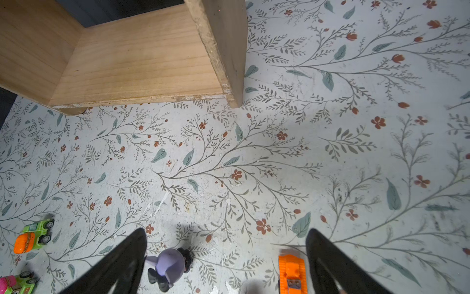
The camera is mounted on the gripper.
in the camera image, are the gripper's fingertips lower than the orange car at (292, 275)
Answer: no
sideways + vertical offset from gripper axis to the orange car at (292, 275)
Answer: right by 75 millimetres and down by 116 millimetres
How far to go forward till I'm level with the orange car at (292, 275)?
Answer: 38 millimetres
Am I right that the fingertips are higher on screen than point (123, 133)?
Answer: no
